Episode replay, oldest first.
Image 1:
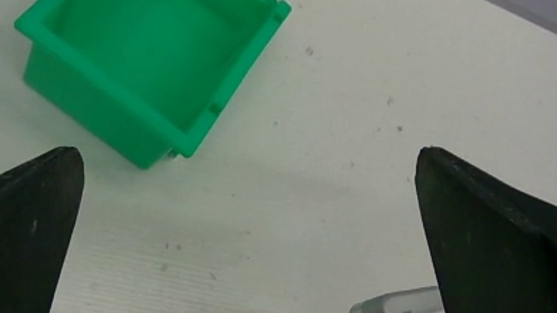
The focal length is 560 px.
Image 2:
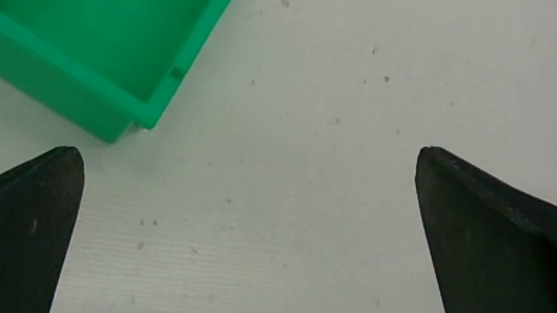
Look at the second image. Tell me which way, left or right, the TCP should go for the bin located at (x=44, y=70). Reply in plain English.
left
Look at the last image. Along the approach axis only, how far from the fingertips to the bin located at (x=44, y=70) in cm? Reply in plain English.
Approx. 13.0 centimeters.
